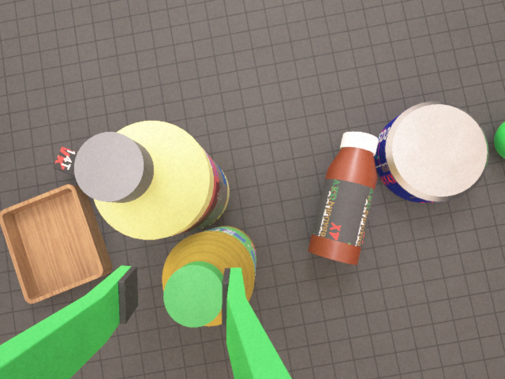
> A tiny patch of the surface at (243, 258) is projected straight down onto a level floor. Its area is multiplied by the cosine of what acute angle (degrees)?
61 degrees
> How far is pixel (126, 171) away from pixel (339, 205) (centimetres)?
17.3 cm
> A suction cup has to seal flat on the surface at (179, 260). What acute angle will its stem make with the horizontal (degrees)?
29 degrees
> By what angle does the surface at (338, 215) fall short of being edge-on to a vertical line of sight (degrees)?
70 degrees
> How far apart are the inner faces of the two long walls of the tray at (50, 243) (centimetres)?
6.6 cm
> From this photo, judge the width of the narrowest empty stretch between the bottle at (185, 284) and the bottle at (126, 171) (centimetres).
0.4 cm
